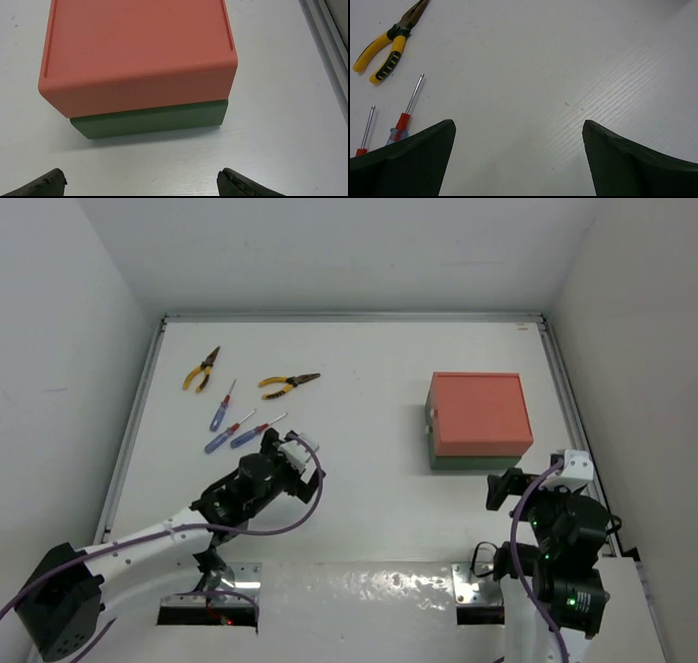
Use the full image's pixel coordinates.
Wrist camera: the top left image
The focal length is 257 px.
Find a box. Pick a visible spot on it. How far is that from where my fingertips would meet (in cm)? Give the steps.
Where the fingertips would meet: pixel (140, 172), depth: about 14.9 cm
Box: pixel (137, 40), depth: about 26.2 cm
Ahead = object depth - fingertip depth = 26.2 - 14.9 = 11.3 cm
Right of the fingertips: about -0.4 cm
Down from the fingertips: about -11.8 cm
Straight-line distance = sqrt(ahead^2 + right^2 + down^2) = sqrt(11.3^2 + (-0.4)^2 + (-11.8)^2) = 16.3 cm
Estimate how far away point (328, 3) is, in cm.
42.6
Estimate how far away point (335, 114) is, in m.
0.340
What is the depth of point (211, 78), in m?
0.247
